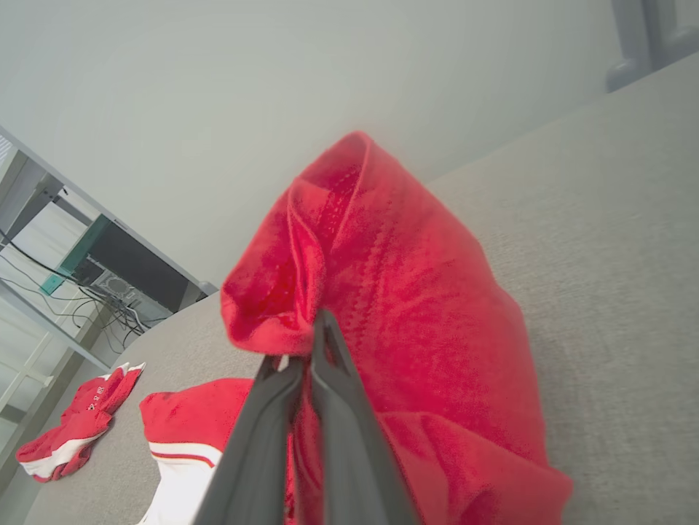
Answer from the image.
Tell me the distance from the camera to the red fabric at (405, 291). Give it in inches. Roughly is fine. -> 5 inches.
At what distance from the camera does the spot at pixel (664, 334) appear? Give it in inches. Roughly is fine. -> 6 inches.
Give the depth of the spot at pixel (55, 129) relative to the camera. Give it in inches. Roughly is fine. -> 26 inches.
Which has more distance from the camera: the spot at pixel (646, 339) or the spot at pixel (57, 322)? -> The spot at pixel (57, 322).
Work out how far the spot at pixel (84, 331) is from the red fabric at (405, 291). Give it in inches. Roughly is fine. -> 99 inches.
How much more distant than the spot at pixel (509, 138) is the spot at pixel (84, 331)? Give it in inches. Roughly is fine. -> 54 inches.
